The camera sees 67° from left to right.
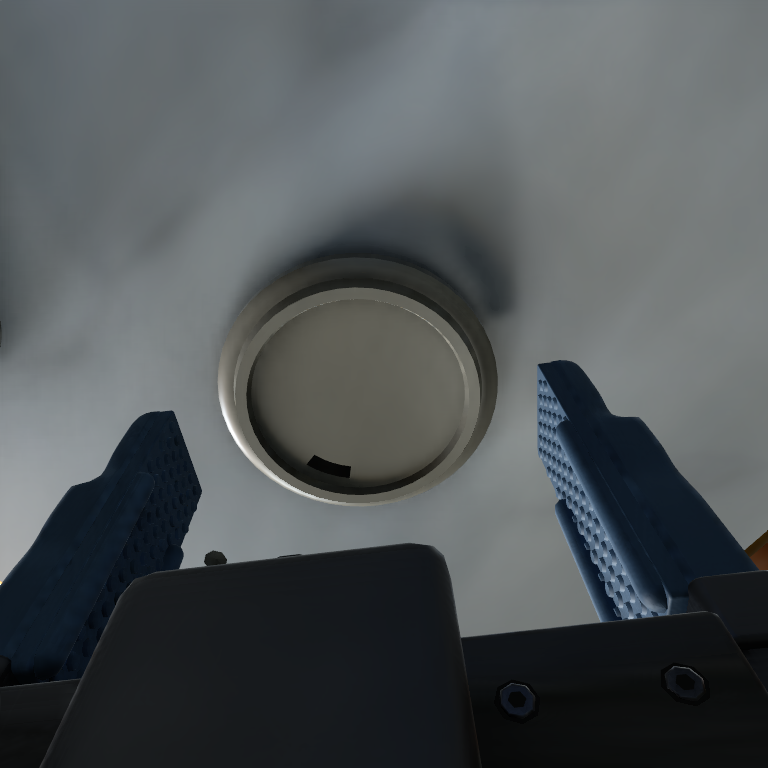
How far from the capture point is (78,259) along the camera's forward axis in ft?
0.583

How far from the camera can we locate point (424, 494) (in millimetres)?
221

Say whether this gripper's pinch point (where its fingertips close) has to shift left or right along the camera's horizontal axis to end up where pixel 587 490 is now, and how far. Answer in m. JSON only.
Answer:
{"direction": "right", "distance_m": 0.044}

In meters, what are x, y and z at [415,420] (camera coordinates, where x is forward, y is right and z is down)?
(0.195, 0.011, 0.012)

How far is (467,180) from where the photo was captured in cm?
17.0

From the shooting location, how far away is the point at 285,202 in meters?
0.172

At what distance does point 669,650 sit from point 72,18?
7.39 inches

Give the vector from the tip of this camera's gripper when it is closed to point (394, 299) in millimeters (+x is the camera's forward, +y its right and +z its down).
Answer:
(15, 9, -38)

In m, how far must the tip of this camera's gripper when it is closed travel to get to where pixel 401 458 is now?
0.047

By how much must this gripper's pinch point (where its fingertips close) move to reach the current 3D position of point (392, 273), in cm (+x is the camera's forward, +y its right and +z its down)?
(1.6, 0.9, -4.6)

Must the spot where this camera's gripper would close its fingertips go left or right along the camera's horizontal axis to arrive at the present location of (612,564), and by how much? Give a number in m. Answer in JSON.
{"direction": "right", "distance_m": 0.048}

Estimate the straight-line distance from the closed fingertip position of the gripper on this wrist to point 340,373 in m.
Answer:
0.034

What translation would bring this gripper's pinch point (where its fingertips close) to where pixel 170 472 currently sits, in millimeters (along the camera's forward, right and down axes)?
(-12, -47, 10)

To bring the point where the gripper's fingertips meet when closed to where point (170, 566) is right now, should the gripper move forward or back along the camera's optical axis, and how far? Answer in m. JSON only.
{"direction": "back", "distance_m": 0.023}

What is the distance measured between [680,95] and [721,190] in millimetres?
31

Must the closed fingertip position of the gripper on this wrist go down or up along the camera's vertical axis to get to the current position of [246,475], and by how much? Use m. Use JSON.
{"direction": "down", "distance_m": 0.021}

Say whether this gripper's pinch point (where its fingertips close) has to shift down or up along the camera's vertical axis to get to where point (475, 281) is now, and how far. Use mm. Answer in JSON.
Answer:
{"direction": "up", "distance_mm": 45}

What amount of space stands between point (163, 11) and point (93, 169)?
47mm

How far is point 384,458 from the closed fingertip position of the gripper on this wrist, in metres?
0.046

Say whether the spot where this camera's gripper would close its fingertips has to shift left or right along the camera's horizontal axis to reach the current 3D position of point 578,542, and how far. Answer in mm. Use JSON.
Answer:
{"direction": "right", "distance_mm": 48}
